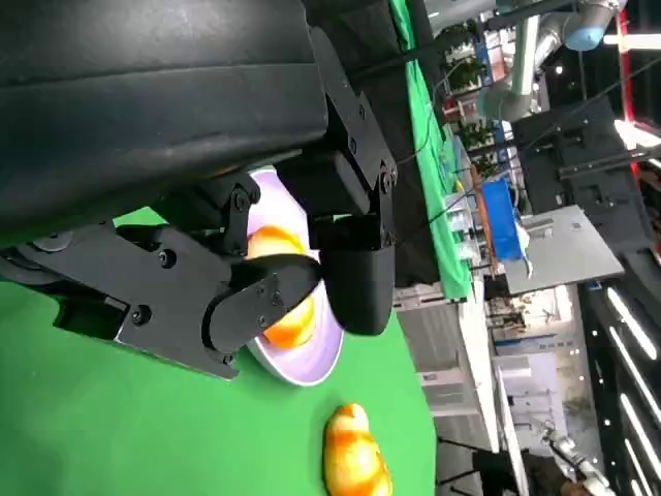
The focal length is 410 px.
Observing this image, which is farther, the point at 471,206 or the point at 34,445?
the point at 471,206

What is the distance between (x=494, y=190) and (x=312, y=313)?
95.9cm

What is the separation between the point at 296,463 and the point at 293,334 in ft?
0.378

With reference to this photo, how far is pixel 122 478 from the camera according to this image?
0.660 ft

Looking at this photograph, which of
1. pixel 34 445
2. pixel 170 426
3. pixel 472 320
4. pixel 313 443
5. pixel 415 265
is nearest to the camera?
pixel 34 445

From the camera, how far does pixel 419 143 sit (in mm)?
1079

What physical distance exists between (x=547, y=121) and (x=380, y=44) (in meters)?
1.770

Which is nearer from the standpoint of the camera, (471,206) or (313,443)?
(313,443)

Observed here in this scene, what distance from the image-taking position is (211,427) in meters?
0.264

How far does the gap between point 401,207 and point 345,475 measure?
0.791 metres

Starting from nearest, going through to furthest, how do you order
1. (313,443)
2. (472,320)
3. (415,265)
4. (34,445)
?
(34,445)
(313,443)
(415,265)
(472,320)

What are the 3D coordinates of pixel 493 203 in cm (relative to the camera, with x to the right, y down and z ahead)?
(44.4, -13.2, 114.8)

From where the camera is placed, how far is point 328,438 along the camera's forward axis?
1.284 feet

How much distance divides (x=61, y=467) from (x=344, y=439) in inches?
10.34

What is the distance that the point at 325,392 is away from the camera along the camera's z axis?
0.422 m

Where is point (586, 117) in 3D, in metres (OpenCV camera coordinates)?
(1.367, -0.726, 2.201)

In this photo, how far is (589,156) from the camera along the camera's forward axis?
7.070ft

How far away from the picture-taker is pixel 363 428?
1.354 ft

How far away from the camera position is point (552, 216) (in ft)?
5.477

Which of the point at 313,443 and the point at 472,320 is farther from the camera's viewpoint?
the point at 472,320

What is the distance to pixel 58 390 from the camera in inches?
7.25

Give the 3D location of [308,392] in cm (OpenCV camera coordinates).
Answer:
(-2.7, 13.7, 39.0)

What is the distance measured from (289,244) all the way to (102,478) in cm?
21.3
